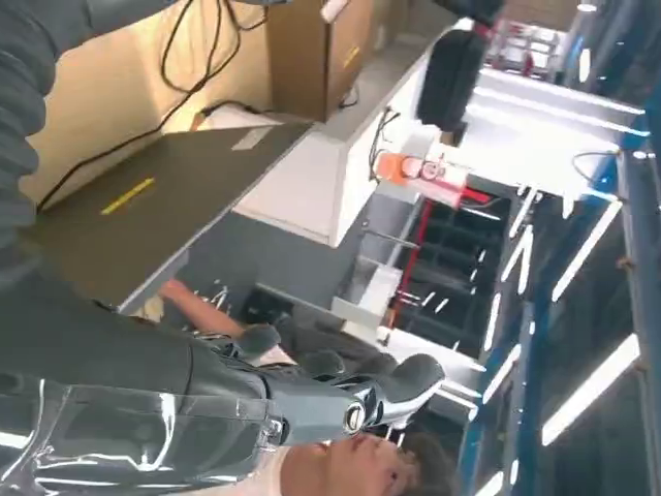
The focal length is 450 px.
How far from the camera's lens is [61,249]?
0.406 meters

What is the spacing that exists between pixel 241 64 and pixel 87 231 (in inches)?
18.63

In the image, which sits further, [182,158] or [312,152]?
[312,152]

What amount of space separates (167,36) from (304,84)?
12.68 inches

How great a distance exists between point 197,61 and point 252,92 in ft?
0.611

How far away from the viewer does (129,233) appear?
15.64 inches

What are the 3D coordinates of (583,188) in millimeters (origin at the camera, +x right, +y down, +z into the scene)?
(2316, -545, 4042)

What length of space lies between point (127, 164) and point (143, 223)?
0.665 ft

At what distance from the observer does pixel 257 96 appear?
875mm

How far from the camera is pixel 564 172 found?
13.230 feet

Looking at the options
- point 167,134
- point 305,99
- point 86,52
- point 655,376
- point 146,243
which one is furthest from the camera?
point 655,376

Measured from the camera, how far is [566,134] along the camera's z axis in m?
3.843

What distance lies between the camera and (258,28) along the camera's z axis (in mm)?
792

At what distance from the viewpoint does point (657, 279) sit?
106.56 inches

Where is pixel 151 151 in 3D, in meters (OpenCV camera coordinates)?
(-0.236, -0.127, 0.589)

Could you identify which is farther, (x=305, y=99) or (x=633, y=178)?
(x=633, y=178)

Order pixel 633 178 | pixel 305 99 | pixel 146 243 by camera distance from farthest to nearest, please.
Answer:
pixel 633 178, pixel 305 99, pixel 146 243

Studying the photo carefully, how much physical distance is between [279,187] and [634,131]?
3.980 metres

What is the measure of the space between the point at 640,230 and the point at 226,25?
3.167 meters

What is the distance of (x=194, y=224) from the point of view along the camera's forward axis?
38.1cm

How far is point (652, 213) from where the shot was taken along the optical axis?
3021 mm

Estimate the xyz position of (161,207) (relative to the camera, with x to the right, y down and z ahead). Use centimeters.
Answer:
(-16.2, -3.9, 42.9)
